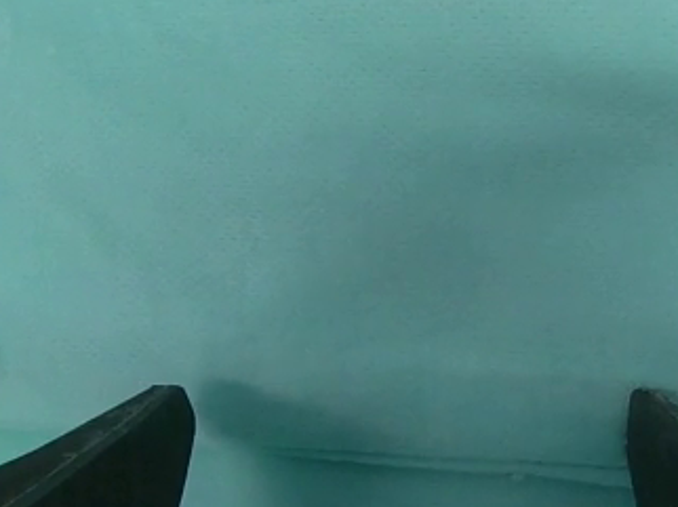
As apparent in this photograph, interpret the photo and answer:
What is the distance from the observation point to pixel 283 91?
0.165 metres

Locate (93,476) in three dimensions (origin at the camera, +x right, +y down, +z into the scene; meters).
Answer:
(-0.031, 0.029, 0.110)

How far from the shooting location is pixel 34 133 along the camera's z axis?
18.5 cm

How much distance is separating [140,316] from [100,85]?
4.9cm

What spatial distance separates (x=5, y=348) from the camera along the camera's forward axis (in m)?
0.192

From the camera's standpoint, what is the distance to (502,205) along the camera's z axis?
152mm

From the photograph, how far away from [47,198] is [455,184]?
0.089 metres

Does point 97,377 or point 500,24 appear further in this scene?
point 97,377

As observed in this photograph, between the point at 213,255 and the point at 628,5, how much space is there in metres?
0.094

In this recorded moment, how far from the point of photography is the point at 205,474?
0.178 metres

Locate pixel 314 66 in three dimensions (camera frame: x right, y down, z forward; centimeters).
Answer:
(-0.4, -3.6, 16.3)

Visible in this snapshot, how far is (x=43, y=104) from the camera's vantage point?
7.25 inches

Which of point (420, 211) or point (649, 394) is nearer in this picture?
point (649, 394)

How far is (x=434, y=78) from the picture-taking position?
0.508ft

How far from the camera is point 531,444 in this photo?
15.3cm

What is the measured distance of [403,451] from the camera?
0.162 m

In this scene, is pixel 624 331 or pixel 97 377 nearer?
pixel 624 331

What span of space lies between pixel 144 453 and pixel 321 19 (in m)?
0.087

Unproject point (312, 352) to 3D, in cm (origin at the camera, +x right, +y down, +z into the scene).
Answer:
(-0.5, 2.0, 16.7)

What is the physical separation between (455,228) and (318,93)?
3.8 cm

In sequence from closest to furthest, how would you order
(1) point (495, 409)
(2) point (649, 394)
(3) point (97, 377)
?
(2) point (649, 394) < (1) point (495, 409) < (3) point (97, 377)

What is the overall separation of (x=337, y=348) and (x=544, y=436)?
0.145ft

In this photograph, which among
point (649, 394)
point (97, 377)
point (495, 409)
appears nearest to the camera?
point (649, 394)
